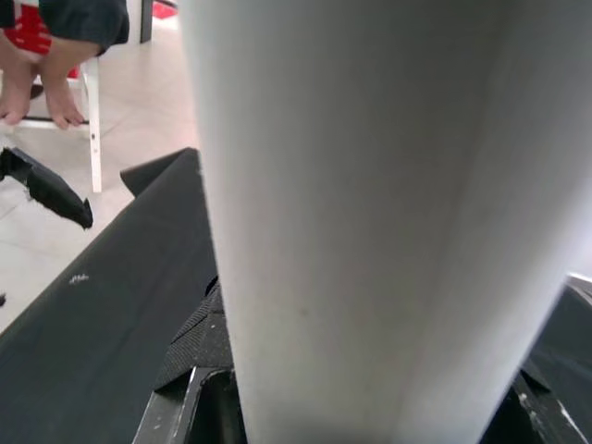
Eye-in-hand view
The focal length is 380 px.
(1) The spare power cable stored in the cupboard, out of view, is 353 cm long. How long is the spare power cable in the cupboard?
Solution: The spare power cable is 353 cm long.
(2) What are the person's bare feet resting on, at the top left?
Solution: The bare feet are resting on a bar of the white seat's frame.
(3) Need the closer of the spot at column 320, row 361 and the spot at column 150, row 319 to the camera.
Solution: spot at column 320, row 361
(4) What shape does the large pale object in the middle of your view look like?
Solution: Rounded, narrowing toward the bottom
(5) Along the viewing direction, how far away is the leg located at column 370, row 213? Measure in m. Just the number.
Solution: 0.045
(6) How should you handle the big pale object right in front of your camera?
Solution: Grip its sides gently and evenly so you don't dent it or let it slip.
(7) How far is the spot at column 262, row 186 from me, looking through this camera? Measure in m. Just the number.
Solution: 0.048
